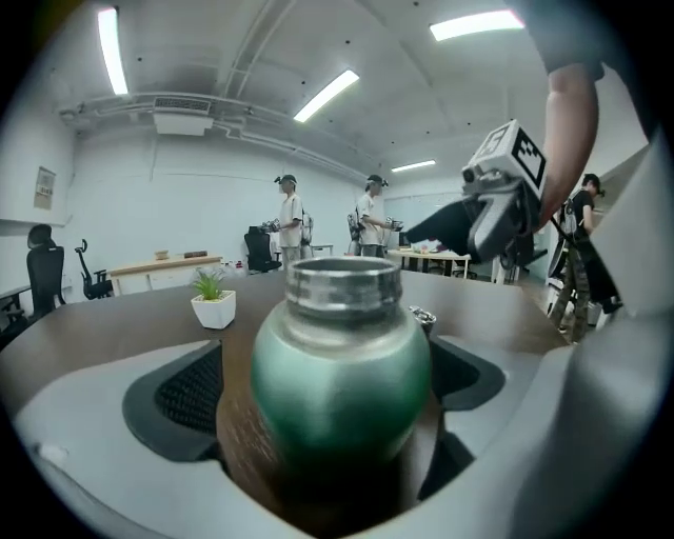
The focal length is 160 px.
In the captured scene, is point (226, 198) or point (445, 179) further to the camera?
point (445, 179)

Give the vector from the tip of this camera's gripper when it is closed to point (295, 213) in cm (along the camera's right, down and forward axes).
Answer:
(-47.7, -70.1, 172.1)

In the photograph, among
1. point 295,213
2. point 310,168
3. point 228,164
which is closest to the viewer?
point 295,213

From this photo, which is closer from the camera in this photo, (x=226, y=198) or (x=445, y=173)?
(x=226, y=198)

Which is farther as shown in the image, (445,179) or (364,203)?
(445,179)

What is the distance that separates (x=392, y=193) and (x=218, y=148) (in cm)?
555.8

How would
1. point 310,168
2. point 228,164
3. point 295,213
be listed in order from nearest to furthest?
point 295,213
point 228,164
point 310,168

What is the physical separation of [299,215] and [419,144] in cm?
471.8

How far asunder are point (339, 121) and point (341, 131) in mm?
421

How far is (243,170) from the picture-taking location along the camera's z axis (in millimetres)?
2681

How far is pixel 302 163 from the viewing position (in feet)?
11.565

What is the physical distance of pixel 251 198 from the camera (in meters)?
2.908

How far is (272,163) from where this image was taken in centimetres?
304.5

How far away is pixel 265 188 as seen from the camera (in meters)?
3.079

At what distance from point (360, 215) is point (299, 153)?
234.6 centimetres

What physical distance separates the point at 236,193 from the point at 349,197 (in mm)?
3253

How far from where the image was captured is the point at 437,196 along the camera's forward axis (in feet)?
14.469

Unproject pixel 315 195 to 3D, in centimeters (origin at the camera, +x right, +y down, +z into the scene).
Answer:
(-49.2, -187.5, 392.9)

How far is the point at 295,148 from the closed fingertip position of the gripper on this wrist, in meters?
3.808

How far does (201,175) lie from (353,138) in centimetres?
392.4

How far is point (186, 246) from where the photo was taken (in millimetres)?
2231

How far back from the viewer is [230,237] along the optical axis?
2.760 meters

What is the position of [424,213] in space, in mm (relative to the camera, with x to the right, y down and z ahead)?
(3088, -1824, 4816)

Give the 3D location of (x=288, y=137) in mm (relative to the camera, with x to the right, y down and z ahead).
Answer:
(-1080, -3035, 3026)

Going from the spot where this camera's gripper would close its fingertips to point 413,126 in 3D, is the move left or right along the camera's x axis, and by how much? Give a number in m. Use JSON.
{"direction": "right", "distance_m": 2.015}

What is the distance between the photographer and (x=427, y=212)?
4.764 metres
